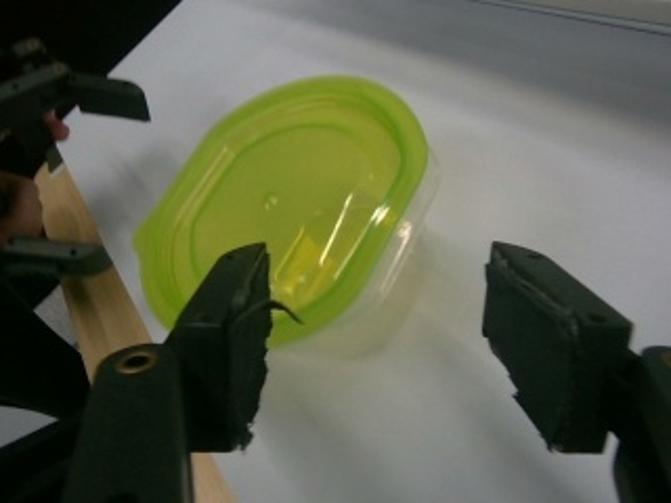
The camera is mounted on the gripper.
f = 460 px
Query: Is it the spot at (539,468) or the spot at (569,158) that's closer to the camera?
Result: Going with the spot at (539,468).
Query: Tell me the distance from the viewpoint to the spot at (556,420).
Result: It's roughly 2.9 inches from the lens.
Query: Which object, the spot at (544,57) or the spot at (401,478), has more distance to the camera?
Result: The spot at (544,57).
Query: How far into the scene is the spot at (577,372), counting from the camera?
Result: Looks like 2.7 inches.
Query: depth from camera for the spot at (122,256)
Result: Roughly 11.1 inches from the viewpoint.
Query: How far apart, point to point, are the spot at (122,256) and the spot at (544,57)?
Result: About 10.1 inches apart.
